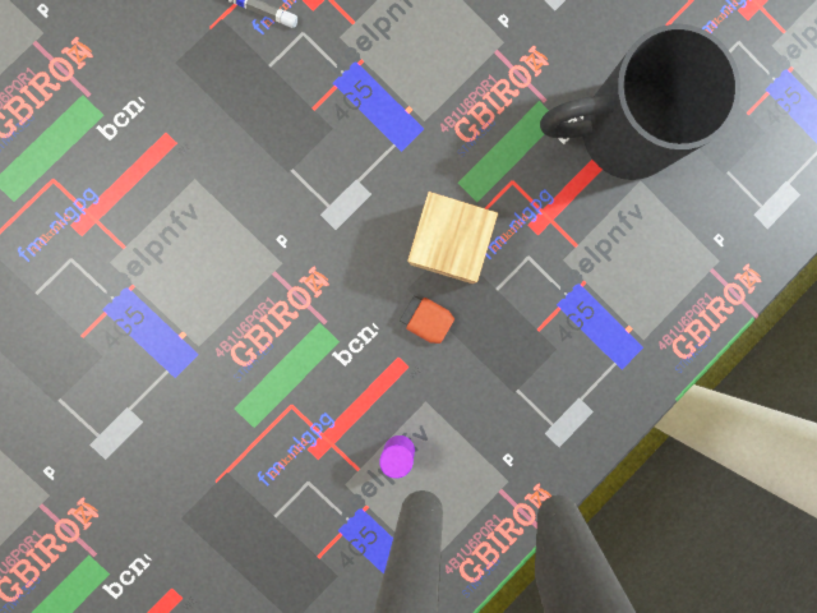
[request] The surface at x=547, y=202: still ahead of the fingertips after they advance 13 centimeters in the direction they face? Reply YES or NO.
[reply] YES
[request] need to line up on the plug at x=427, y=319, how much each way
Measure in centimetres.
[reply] 2.7 to the left, 4.1 up
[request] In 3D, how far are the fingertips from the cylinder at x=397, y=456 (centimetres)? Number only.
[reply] 26.6
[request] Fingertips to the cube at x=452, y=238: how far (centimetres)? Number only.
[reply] 26.8
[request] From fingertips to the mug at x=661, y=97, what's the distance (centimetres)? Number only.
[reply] 37.7
